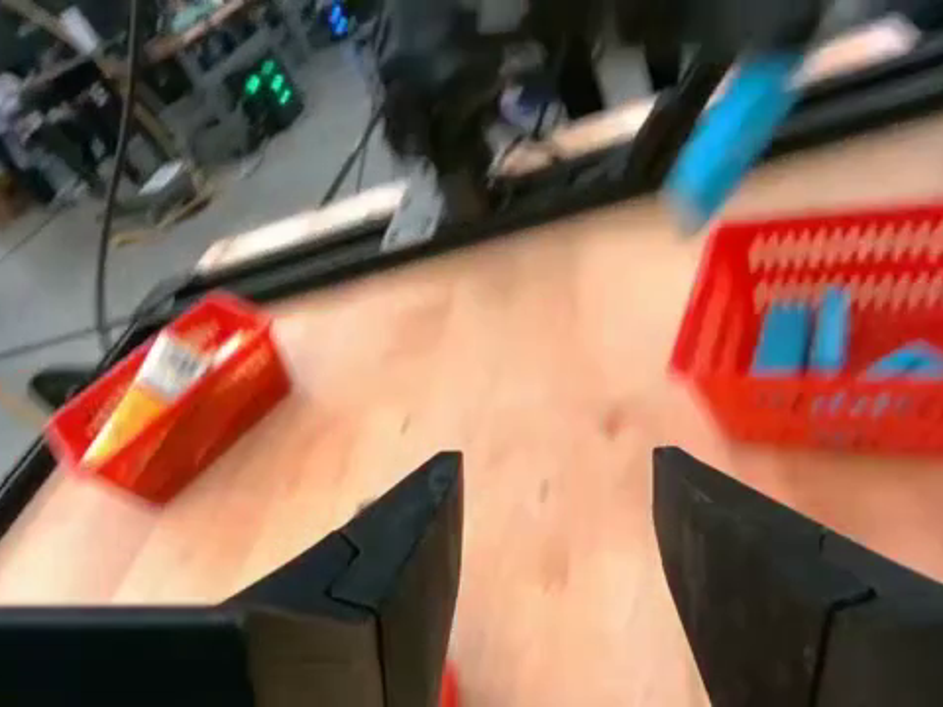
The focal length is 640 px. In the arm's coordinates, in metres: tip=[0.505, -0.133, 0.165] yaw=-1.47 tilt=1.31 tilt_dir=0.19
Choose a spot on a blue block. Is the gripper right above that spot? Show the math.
Blue block: pixel (824, 350)
Going straight down, the gripper lands: below the picture
Offset right in the picture ~ 0.102 m
Offset up in the picture ~ 0.157 m
Picture right, in the arm's axes = (cos(yaw), sin(yaw)) = (cos(-1.47), sin(-1.47)) = (0.101, -0.995)
Picture up, in the arm's axes = (-sin(yaw), cos(yaw)) = (0.995, 0.101)
Move = offset right * picture right + offset up * picture up = 0.102 * (0.101, -0.995) + 0.157 * (0.995, 0.101) = (0.167, -0.086) m
New position = tip + move = (0.505, -0.133) + (0.167, -0.086) = (0.672, -0.219) m
Distance to move = sqrt(0.167**2 + (-0.086)**2) = 0.188 m
Lined up (within 0.02 m)? 0.188 >= 0.02, so no
